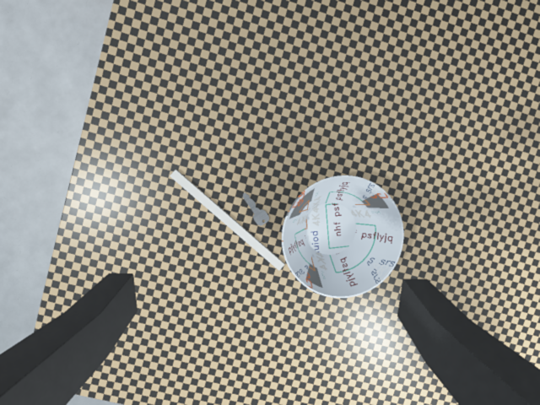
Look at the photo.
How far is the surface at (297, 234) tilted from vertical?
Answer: Around 32°
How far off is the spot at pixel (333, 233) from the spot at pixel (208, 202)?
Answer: Around 168 mm
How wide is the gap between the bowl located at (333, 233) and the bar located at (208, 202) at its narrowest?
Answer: Around 33 mm
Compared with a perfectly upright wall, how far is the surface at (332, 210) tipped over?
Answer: Around 90°
